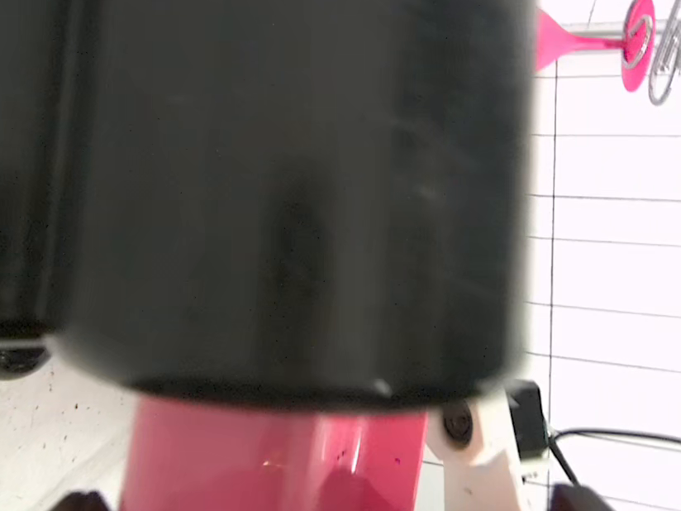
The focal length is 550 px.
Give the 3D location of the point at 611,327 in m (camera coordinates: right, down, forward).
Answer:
(0.338, 0.079, 0.737)

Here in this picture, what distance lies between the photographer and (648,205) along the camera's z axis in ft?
2.452

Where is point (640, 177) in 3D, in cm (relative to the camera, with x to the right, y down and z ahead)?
(39.0, -10.0, 75.3)

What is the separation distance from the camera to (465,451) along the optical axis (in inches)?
8.96

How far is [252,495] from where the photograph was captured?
7.8cm

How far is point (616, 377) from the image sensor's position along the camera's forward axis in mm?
729

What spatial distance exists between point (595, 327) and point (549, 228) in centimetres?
12.9

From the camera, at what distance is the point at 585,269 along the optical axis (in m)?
0.753

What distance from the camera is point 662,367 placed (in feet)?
2.364

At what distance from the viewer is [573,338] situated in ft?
2.444

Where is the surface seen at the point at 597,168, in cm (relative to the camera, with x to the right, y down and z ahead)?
(34.3, -11.4, 76.6)

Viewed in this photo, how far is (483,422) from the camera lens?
226mm

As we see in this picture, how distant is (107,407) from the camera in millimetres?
288
